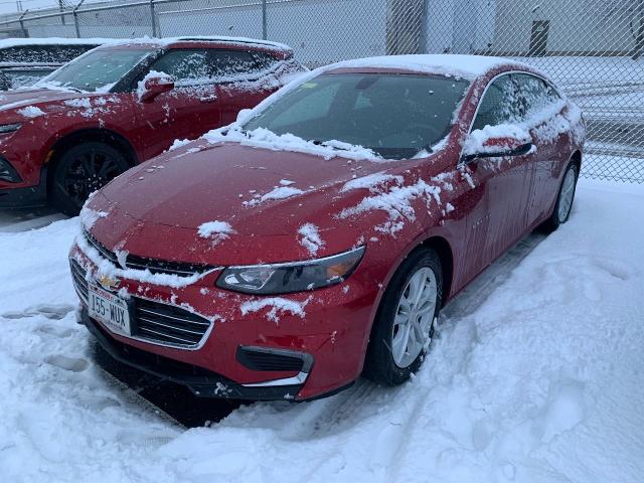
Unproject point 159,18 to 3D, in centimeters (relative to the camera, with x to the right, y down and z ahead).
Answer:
(-431, -592, 1456)

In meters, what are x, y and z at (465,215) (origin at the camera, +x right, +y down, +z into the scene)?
(0.76, -0.14, 2.89)

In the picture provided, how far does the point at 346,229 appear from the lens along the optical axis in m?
2.27

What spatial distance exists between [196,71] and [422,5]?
12.8 ft

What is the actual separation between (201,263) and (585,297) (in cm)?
240

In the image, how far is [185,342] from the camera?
2.22 meters

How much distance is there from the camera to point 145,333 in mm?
2305

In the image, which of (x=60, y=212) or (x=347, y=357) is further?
(x=60, y=212)

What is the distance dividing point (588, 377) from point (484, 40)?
989 centimetres

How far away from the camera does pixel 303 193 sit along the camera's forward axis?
8.18 feet

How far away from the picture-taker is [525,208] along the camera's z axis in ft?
12.5

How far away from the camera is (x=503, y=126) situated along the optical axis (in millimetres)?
3197

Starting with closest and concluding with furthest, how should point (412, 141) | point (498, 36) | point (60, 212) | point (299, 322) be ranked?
point (299, 322) → point (412, 141) → point (60, 212) → point (498, 36)

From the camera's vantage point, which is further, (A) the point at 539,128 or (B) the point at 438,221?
(A) the point at 539,128

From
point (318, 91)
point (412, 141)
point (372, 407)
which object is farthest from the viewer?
point (318, 91)

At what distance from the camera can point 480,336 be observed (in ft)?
9.87

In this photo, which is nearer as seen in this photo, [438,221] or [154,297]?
[154,297]

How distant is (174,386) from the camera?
2707mm

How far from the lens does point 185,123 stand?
5.58m

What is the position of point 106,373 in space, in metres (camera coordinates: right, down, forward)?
(-1.09, 0.67, 2.76)

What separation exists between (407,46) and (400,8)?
79 cm

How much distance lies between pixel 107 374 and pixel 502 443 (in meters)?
1.89

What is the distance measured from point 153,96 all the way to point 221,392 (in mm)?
3884
